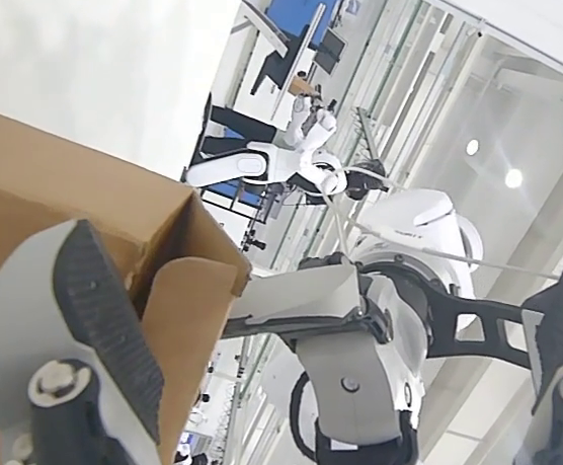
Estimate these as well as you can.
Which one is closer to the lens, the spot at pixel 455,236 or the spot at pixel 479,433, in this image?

The spot at pixel 455,236

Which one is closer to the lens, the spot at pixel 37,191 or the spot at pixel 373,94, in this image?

The spot at pixel 37,191

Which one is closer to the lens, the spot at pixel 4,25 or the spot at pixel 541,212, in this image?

The spot at pixel 4,25

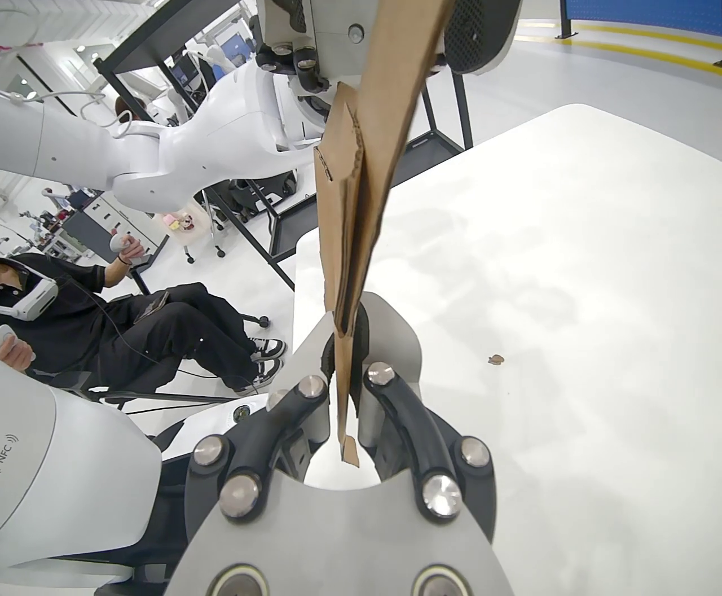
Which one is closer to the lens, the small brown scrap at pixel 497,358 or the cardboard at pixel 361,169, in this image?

The cardboard

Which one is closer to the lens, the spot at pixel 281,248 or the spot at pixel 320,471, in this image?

The spot at pixel 320,471

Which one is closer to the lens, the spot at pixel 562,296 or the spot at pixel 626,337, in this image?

The spot at pixel 626,337

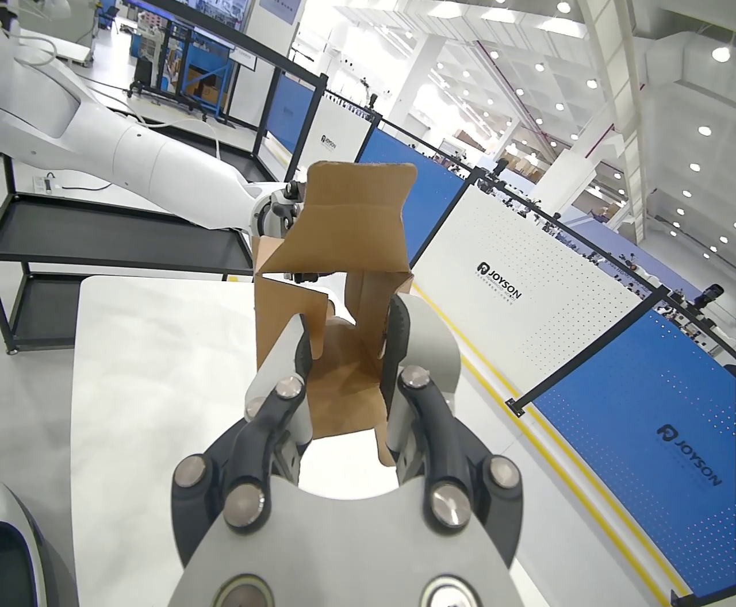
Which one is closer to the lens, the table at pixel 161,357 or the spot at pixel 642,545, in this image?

The table at pixel 161,357

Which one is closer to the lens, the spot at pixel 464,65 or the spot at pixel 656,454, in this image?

The spot at pixel 656,454

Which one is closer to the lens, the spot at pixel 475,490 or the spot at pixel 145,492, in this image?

The spot at pixel 475,490

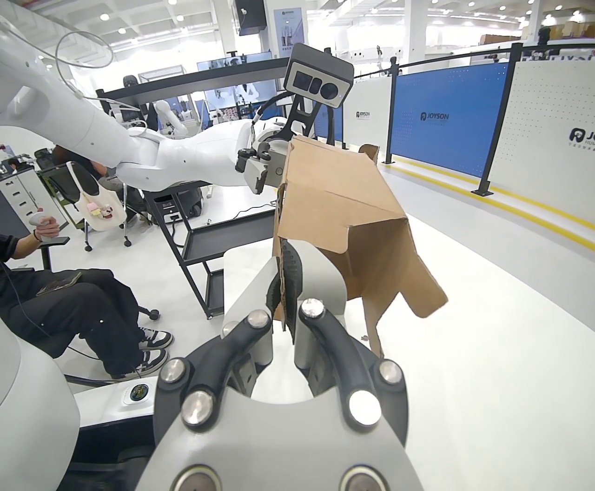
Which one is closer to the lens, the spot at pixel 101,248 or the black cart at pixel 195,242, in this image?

The black cart at pixel 195,242

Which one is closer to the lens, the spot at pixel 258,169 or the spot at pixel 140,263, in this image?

The spot at pixel 258,169

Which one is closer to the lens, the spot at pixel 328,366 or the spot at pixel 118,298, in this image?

The spot at pixel 328,366

